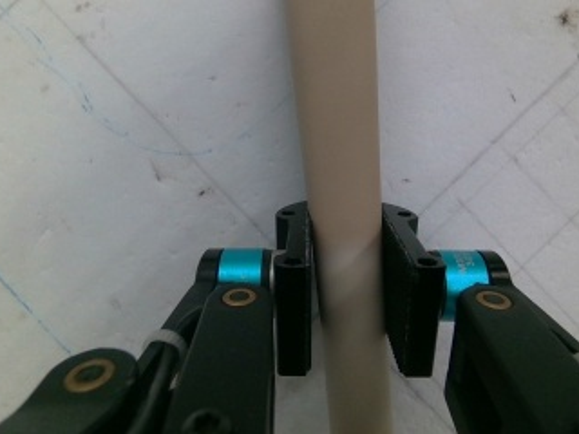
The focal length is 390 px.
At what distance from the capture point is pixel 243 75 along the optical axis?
114 millimetres

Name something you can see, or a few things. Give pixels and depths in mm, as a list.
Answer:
- handle [333, 109]: 78 mm

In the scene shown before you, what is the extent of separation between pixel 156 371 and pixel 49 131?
90 millimetres

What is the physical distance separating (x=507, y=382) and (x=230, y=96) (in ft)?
0.32

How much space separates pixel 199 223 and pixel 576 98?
4.48 inches

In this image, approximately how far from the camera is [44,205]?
0.384 feet

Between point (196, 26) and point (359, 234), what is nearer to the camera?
point (359, 234)

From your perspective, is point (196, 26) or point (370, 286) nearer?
point (370, 286)

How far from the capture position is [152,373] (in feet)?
0.20

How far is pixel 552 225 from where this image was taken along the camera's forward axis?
0.11 meters

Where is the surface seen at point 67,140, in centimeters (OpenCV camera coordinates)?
(-6.5, -2.3, 11.7)

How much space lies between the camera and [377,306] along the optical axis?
8.8 centimetres

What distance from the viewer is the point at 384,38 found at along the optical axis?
112 millimetres

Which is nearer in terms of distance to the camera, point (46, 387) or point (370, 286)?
point (46, 387)

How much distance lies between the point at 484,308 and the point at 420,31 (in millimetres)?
84

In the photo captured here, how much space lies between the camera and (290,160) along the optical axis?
113 mm

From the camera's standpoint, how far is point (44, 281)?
0.12 meters

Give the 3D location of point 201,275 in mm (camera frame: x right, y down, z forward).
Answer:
(-17, 11, 77)
